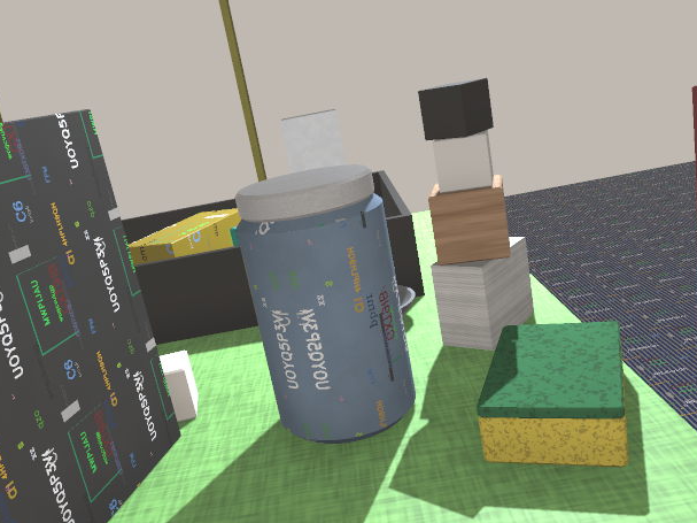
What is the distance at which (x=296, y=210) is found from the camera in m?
0.355

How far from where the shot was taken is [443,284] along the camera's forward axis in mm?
485

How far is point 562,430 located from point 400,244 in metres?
0.296

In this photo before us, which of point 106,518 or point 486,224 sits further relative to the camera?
point 486,224

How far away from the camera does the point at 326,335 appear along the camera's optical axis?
0.369 metres

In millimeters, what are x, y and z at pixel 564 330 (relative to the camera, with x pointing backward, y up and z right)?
(-410, -41, 129)

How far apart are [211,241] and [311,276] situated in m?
0.375

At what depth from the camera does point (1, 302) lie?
0.305 meters

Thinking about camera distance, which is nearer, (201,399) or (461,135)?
(461,135)

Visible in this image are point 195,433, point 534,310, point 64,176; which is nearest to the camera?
point 64,176

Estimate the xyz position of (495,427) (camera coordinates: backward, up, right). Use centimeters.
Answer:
(-34.0, -8.2, 7.3)

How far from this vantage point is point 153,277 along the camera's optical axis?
603mm

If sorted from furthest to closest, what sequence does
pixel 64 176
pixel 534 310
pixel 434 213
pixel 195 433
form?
pixel 534 310 > pixel 434 213 > pixel 195 433 > pixel 64 176

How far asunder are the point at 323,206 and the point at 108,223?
0.420 ft

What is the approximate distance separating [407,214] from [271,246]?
26.0cm

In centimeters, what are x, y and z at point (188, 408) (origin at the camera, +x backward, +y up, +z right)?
(-45.7, -9.9, -10.7)

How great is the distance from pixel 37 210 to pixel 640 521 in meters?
0.310

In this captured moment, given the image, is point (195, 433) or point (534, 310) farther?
point (534, 310)

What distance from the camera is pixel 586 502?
306 millimetres

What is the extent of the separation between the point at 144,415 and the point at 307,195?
0.545 ft

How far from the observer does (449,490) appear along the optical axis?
33.3 cm

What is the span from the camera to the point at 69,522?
0.331m

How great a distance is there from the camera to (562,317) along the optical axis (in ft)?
1.675
